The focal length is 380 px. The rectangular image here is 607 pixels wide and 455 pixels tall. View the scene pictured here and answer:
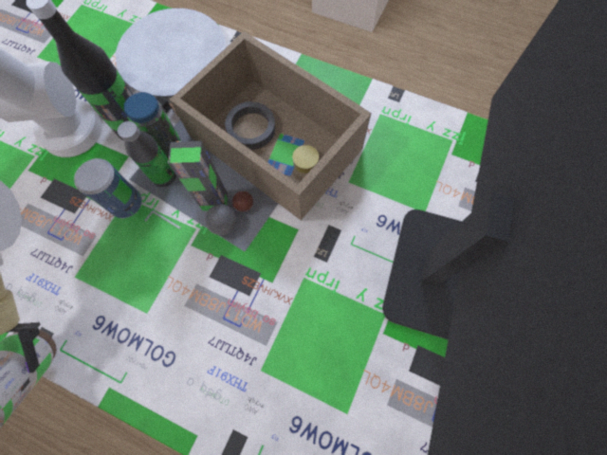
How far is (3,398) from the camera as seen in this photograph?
506 millimetres

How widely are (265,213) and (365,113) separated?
10.27 inches

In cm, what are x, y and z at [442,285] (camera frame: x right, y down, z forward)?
(24.6, 10.3, 68.1)

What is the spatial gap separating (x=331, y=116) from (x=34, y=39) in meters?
0.73

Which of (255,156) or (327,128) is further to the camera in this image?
(327,128)

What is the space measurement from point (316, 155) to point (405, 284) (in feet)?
0.97

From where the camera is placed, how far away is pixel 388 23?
6.827 feet

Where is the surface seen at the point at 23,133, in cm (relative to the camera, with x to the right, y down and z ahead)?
(-59.3, -20.0, 81.4)

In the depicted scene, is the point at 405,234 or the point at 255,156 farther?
the point at 405,234

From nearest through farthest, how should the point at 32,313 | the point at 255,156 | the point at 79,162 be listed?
the point at 255,156 < the point at 32,313 < the point at 79,162

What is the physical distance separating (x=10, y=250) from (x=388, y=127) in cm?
77.7

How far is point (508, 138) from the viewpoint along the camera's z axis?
1.717 feet

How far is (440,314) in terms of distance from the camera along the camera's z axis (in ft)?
2.18

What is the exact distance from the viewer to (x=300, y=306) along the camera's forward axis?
0.68m

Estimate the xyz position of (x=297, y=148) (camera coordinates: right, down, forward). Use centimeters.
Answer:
(-1.2, -15.6, 75.9)

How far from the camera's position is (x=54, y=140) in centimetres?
76.6

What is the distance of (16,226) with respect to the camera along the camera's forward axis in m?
0.53

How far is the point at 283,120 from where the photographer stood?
0.81 metres

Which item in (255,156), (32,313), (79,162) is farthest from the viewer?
(79,162)

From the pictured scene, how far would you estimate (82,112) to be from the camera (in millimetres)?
787

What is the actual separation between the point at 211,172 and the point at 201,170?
0.05 m

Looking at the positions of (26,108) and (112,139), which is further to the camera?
(112,139)

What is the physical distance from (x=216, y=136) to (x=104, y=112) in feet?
0.73
